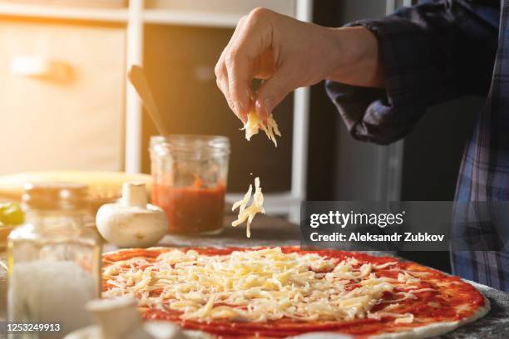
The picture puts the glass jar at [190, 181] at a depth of one thousand thirty-eight millimetres.
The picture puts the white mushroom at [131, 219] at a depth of nine hundred forty-eight millimetres.
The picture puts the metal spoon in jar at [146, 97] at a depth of one thousand thirty-five millimetres.
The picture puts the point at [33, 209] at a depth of six hundred fifty-five millimetres.
